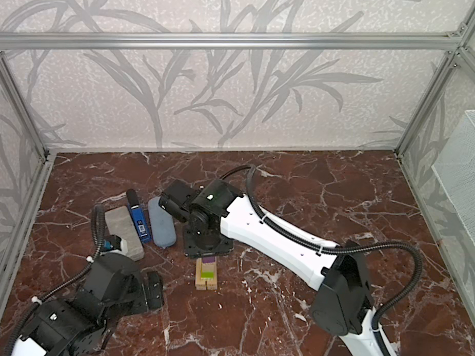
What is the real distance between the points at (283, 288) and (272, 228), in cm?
42.1
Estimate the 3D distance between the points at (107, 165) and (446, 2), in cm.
102.2
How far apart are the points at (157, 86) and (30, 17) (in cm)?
36.1
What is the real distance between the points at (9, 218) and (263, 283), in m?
0.75
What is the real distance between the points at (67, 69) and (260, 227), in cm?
76.9
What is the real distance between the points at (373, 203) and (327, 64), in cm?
42.8
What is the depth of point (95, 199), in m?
1.12
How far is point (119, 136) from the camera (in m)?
1.25
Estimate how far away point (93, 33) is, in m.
0.97
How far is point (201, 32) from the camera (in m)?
0.98
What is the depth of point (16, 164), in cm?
114.6
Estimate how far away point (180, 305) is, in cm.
91.1
